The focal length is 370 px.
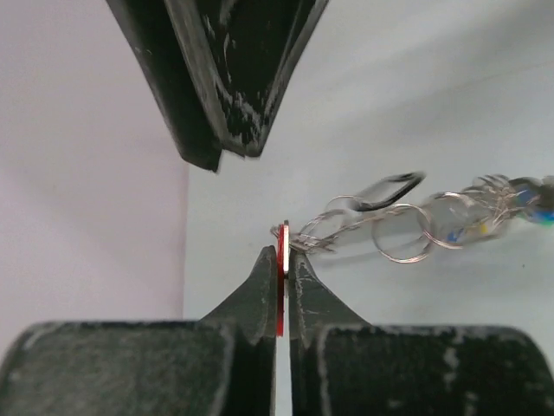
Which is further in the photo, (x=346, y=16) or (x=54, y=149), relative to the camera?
(x=54, y=149)

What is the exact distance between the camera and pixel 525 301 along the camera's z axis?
30.7 centimetres

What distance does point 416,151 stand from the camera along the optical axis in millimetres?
392

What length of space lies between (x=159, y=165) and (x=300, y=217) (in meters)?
0.34

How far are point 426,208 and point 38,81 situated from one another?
593mm

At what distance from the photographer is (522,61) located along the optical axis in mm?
327

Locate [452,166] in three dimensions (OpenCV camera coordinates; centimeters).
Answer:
(17.4, -4.1, 36.3)

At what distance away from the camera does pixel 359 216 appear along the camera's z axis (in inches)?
17.16

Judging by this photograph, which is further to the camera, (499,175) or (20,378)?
(499,175)

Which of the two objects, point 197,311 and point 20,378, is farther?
point 197,311

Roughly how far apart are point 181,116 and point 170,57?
0.02 m

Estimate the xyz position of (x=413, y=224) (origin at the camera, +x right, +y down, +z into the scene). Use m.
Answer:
(0.143, 0.017, 0.385)

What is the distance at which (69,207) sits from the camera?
602 millimetres

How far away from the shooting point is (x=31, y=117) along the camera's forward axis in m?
0.57

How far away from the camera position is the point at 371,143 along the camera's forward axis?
0.43m

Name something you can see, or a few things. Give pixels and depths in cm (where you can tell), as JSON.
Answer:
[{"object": "keyring", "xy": [402, 232]}, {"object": "key", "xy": [281, 287], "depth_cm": 10.3}]

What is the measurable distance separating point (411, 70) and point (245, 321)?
0.41m

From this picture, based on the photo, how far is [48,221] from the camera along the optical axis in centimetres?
58.1
